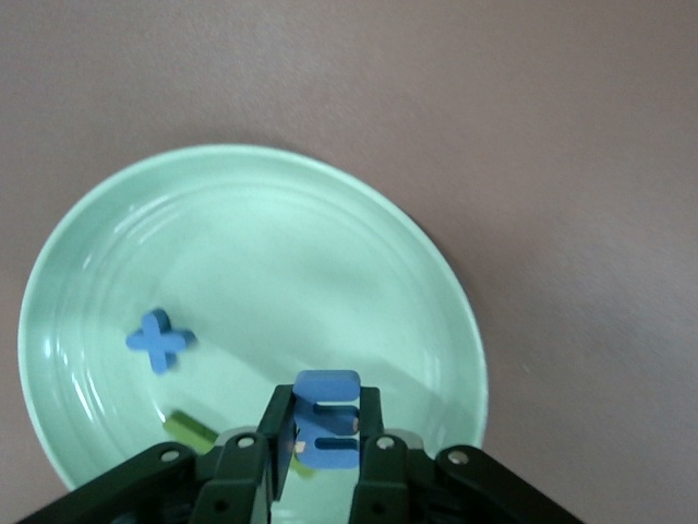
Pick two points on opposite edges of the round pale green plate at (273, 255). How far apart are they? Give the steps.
Physical span ≈ 18.3 cm
Edges: (20, 327), (459, 286)
Span in pixels = √((459 − 20)² + (327 − 286)²) = 441 px
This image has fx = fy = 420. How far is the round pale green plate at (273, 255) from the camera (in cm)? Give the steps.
Depth = focal length × physical span / span in pixels = 420 × 18.3 / 441 = 17.4 cm
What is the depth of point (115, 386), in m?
0.205
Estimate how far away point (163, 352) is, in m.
0.193
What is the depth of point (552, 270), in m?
0.181
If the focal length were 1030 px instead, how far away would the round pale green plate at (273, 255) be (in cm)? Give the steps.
Depth = focal length × physical span / span in pixels = 1030 × 18.3 / 441 = 42.7 cm
